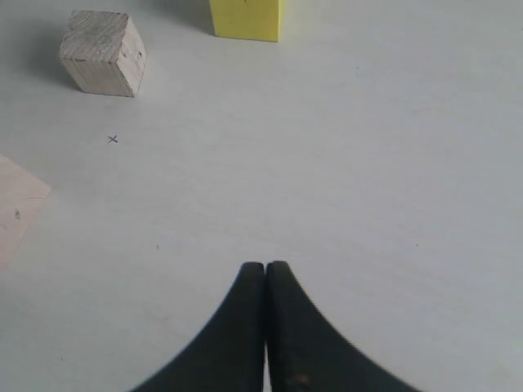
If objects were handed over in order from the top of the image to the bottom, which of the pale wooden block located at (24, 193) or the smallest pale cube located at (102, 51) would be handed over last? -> the pale wooden block
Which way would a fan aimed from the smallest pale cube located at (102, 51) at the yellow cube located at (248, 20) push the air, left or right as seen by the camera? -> right
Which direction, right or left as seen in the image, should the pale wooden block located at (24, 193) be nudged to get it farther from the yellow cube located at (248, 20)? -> left
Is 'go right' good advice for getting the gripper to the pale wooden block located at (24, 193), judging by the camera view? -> no
